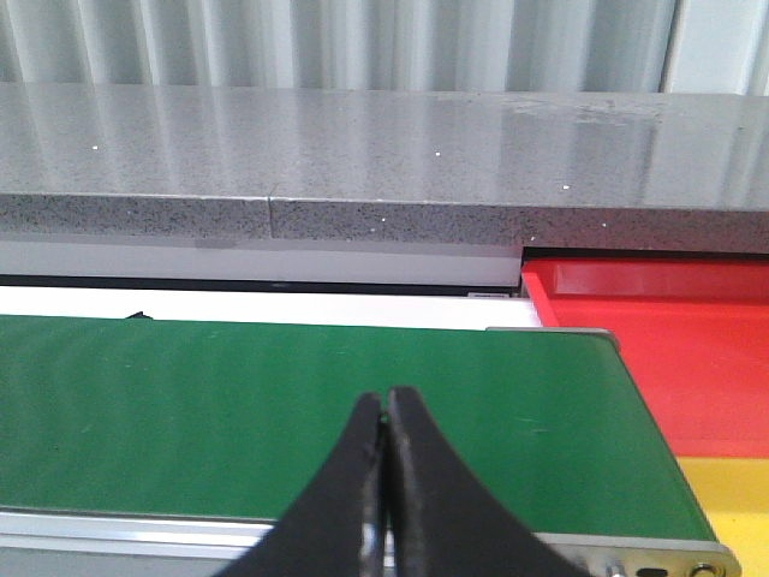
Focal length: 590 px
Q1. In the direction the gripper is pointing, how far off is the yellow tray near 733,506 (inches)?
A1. 6.3 inches

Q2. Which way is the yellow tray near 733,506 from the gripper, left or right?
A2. right

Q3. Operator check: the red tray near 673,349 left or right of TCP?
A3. right

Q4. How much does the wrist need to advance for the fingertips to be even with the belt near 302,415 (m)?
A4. 0.149 metres

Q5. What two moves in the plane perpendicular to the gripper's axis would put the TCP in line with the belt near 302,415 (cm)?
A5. left 4.3 centimetres and down 9.5 centimetres

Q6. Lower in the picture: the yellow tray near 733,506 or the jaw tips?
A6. the yellow tray near 733,506

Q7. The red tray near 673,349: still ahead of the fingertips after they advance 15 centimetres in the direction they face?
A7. yes

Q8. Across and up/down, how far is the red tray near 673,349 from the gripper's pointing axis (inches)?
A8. right 8.9 inches and down 5.9 inches

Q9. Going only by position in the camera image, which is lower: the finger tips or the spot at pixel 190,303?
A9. the finger tips

